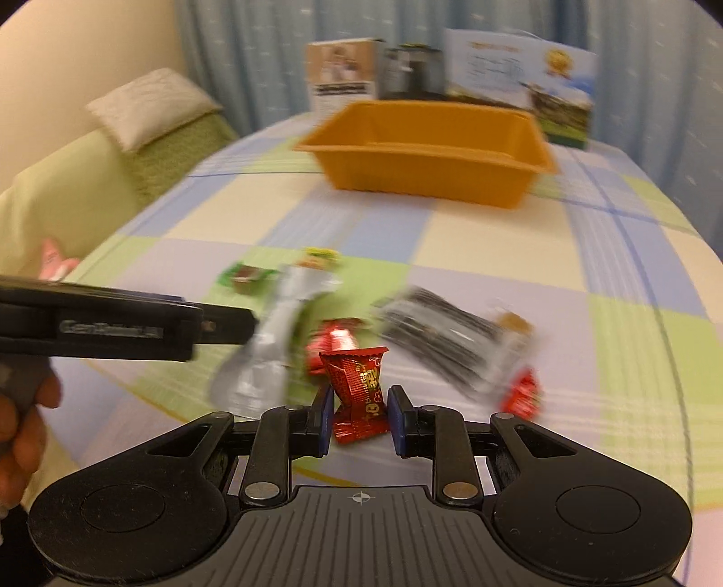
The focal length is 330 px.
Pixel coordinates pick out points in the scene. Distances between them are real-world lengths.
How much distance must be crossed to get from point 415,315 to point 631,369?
155 millimetres

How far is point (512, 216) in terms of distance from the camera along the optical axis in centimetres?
30.9

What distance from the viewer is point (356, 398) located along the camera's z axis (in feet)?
0.453

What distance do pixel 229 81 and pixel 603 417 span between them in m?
1.625

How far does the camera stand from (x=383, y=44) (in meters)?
0.526

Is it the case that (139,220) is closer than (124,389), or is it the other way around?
(124,389)

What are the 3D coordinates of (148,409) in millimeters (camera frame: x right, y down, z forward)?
(-137, 63, 183)

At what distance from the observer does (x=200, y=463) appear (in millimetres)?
62

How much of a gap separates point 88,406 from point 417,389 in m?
0.234

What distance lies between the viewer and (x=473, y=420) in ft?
0.526

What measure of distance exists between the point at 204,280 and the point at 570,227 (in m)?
0.360

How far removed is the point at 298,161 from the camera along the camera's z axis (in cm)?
46.3

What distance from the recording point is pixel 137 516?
4.2cm

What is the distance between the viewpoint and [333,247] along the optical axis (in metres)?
0.291

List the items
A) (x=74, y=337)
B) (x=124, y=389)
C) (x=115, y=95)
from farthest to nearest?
(x=115, y=95)
(x=124, y=389)
(x=74, y=337)

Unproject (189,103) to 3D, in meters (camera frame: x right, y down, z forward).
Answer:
(-0.651, -0.798, 0.991)

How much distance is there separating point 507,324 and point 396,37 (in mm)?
922

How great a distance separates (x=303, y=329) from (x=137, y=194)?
50.58 inches

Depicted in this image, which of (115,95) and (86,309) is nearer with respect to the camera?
(86,309)

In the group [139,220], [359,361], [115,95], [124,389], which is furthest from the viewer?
[115,95]

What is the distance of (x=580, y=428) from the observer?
0.492 feet

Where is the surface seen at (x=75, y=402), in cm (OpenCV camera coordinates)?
(-22.1, 7.0, 18.6)

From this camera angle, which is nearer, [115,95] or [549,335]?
[549,335]
